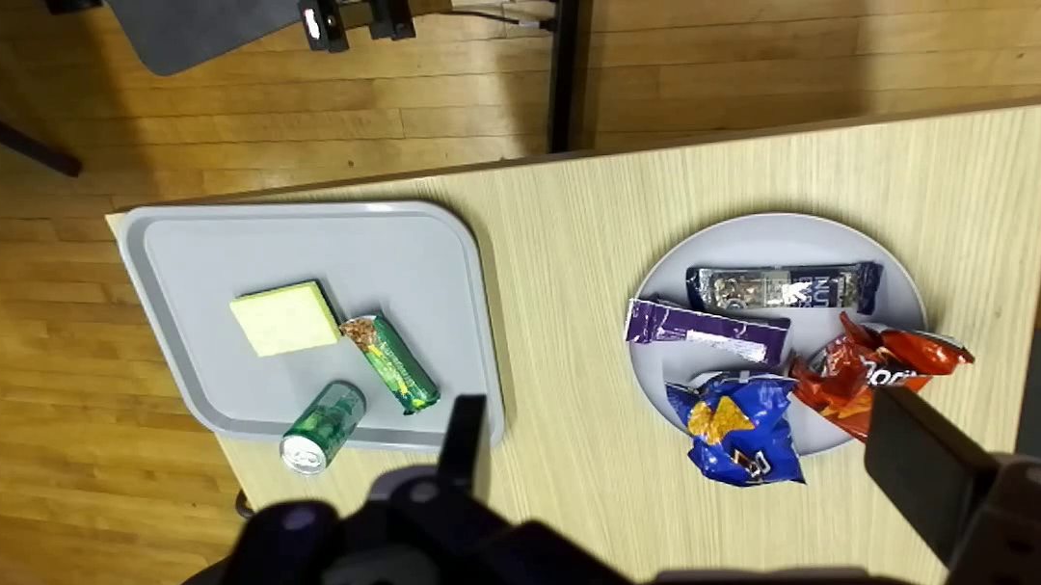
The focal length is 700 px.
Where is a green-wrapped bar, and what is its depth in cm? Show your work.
Position in the image: (391, 360)
Opposite edges: (358, 317), (427, 407)
Apparent span = sqrt((427 - 358)**2 + (407 - 317)**2) = 113 px
True span ~ 12.3 cm
Distance from the camera = focal length * true span / apparent span = 700 * 12.3 / 113 = 76.2 cm
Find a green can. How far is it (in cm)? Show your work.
Position in the image: (323, 424)
Opposite edges: (291, 468), (356, 387)
Apparent span = sqrt((356 - 291)**2 + (468 - 387)**2) = 104 px
True span ~ 11.3 cm
Distance from the camera = focal length * true span / apparent span = 700 * 11.3 / 104 = 76.1 cm
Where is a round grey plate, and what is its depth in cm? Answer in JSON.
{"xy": [771, 240], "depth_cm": 61.5}
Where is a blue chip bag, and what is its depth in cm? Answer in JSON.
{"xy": [743, 429], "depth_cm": 65.0}
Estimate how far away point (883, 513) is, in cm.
74.1
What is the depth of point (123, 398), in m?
2.01
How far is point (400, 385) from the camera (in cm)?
76.6
